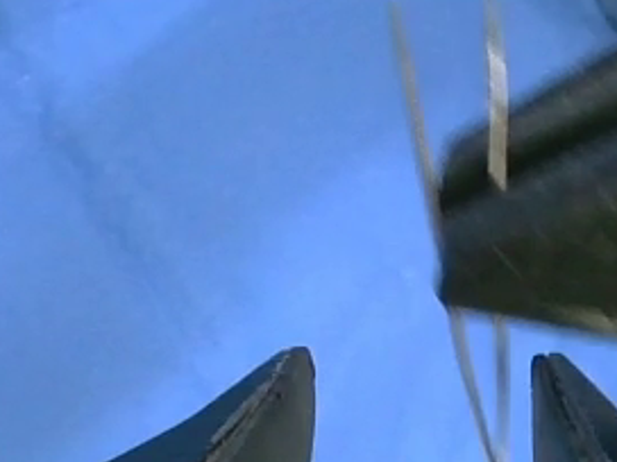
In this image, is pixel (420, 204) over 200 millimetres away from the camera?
Yes

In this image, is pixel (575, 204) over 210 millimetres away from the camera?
No

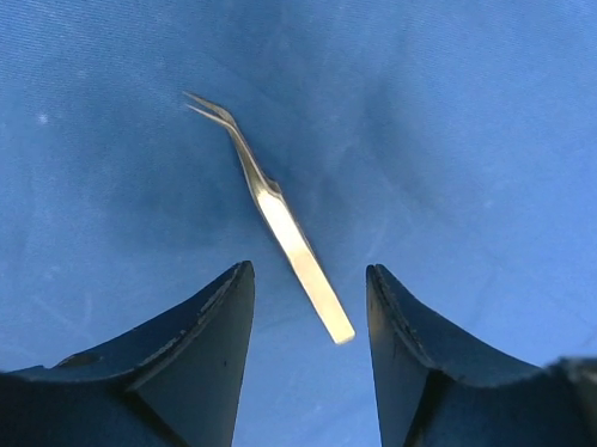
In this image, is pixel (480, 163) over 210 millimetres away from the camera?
No

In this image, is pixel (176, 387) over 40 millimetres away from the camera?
Yes

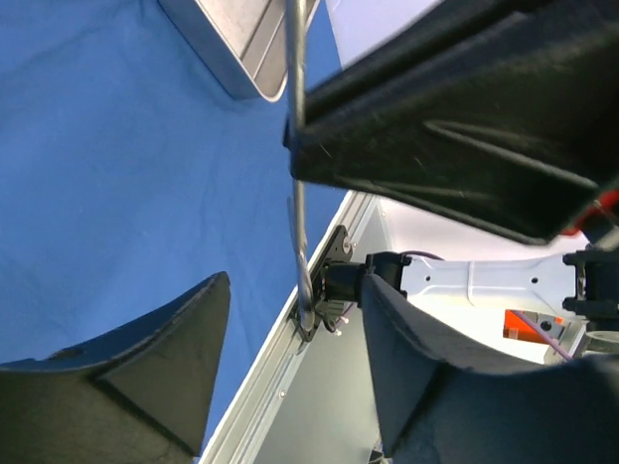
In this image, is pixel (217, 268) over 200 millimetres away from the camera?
Yes

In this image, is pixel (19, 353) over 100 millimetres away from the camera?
Yes

